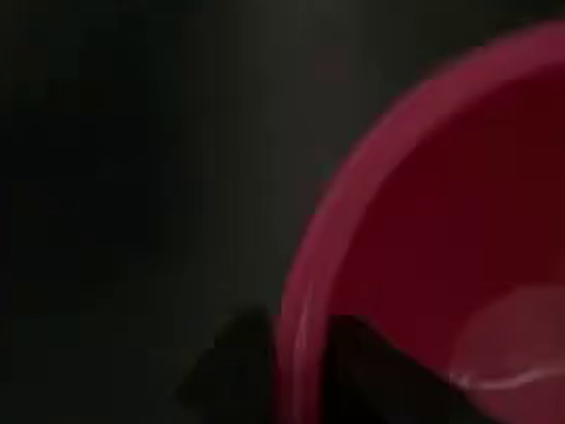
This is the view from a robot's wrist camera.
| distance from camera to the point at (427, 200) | 116 mm |
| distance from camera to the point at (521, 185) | 124 mm |
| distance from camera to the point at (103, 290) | 160 mm |
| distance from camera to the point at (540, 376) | 129 mm |
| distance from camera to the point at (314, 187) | 171 mm |
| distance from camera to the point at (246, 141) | 176 mm |
